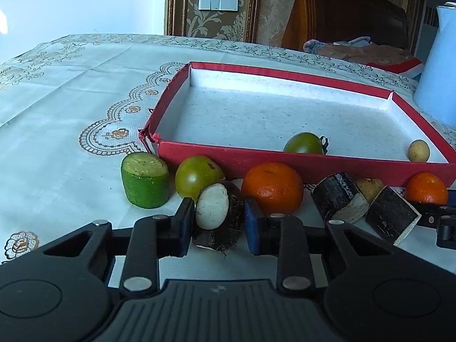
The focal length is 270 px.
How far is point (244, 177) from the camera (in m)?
0.200
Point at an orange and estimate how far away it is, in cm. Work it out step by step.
Pixel: (274, 185)
Opposite edges: (253, 167), (297, 209)
Size in the image = √((297 - 253)² + (209 - 167)²) = 61 px
True size ≈ 4.1 cm
Depth = focal length × true size / size in the image = 270 × 4.1 / 61 = 18.1 cm
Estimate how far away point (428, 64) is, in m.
0.401
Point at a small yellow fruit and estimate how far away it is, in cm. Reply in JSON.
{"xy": [418, 152], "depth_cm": 24.1}
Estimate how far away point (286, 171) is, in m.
0.177
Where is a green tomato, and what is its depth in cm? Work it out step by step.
Pixel: (197, 172)
Opposite edges: (177, 192), (212, 161)
Size in the image = √((212 - 177)² + (192 - 161)²) = 47 px
True size ≈ 3.1 cm
Depth = focal length × true size / size in the image = 270 × 3.1 / 47 = 17.8 cm
